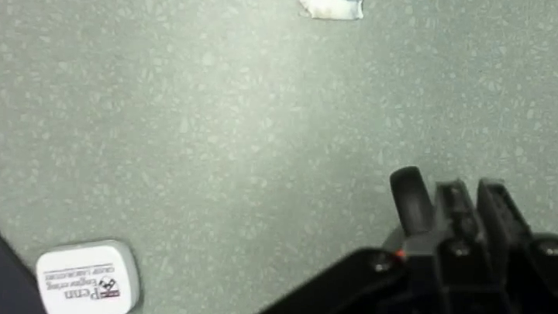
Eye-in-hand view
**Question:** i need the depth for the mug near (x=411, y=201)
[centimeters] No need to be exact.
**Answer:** Looks like 28 cm.

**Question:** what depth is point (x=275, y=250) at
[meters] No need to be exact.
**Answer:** Roughly 0.37 m from the viewpoint.

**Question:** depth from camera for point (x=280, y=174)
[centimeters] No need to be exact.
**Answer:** Somewhere near 36 cm.

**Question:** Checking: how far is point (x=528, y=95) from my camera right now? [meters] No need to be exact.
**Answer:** I'd say 0.32 m.

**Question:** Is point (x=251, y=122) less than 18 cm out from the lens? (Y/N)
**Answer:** N

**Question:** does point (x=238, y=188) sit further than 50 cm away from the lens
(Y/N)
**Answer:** N

